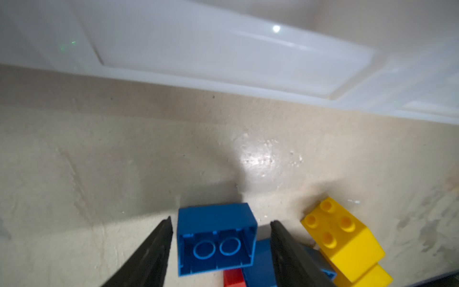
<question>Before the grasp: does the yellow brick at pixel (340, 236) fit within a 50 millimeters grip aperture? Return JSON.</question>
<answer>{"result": true}</answer>
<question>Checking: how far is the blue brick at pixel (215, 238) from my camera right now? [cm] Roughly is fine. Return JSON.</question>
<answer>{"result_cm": 10}</answer>
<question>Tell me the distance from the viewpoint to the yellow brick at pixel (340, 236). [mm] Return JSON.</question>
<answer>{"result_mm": 110}</answer>
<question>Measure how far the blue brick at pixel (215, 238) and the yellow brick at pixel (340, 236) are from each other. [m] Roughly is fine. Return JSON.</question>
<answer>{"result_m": 0.09}</answer>
